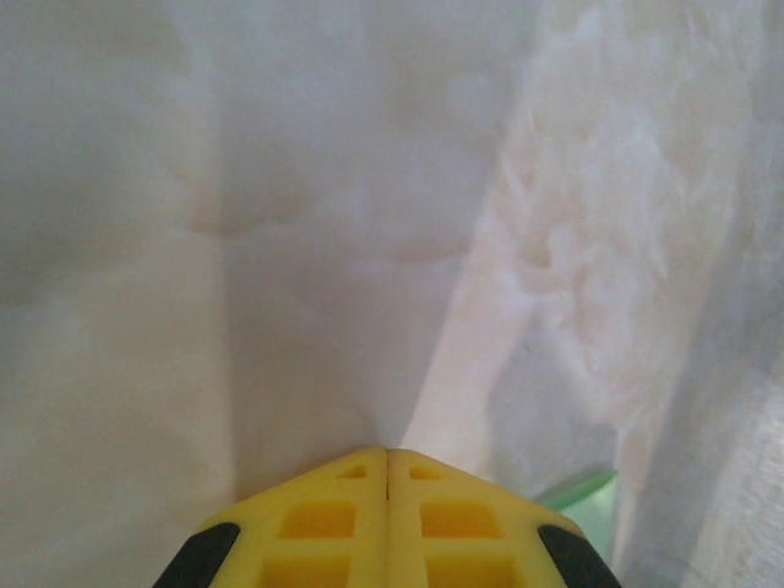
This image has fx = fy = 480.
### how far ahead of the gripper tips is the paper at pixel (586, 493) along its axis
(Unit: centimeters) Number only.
3.9

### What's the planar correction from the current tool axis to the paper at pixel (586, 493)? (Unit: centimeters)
6.2 to the right / 4.9 down

